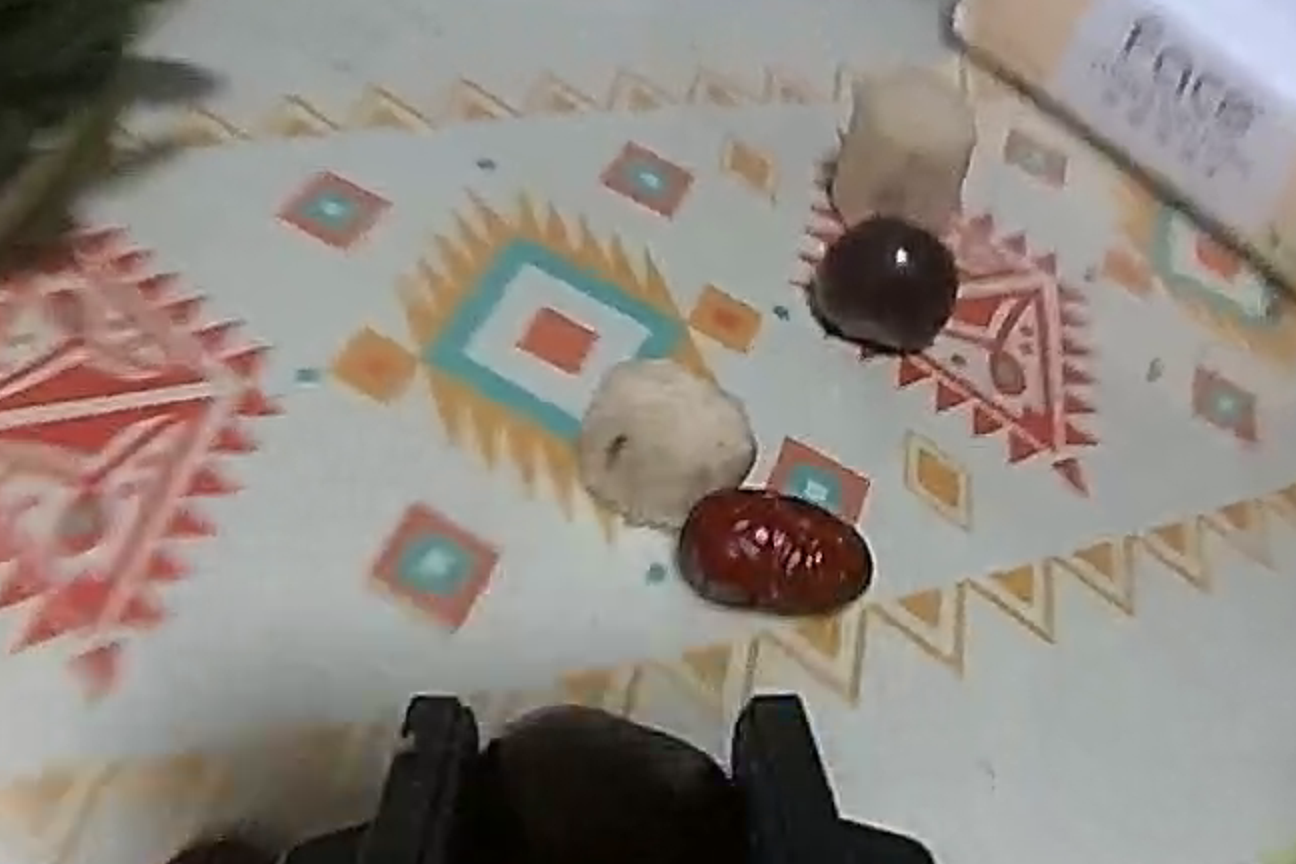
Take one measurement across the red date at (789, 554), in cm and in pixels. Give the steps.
Physical span ≈ 3.3 cm
Endpoints: (678, 539), (873, 566)
Span in pixels = sqrt((873 - 678)^2 + (566 - 539)^2) = 197 px
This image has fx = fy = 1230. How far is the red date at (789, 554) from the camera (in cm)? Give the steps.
Distance = focal length * physical span / span in pixels = 1230 * 3.3 / 197 = 20.6 cm
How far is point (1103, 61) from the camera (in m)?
0.301
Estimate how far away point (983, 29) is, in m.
0.326
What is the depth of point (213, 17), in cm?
28.8
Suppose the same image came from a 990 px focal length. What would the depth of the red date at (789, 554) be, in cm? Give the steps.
Distance = focal length * physical span / span in pixels = 990 * 3.3 / 197 = 16.6 cm
